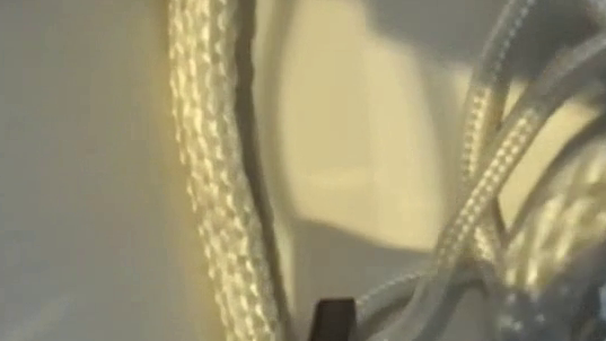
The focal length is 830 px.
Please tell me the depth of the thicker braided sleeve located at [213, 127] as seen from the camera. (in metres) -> Close to 0.182m.
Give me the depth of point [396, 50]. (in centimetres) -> 17.4cm, roughly.
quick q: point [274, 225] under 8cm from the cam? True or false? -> false
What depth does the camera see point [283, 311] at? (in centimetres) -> 18.8cm.
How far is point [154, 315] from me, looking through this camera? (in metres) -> Estimated at 0.186m.
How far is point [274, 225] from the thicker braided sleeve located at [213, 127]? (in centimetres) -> Somewhere around 2.6cm.
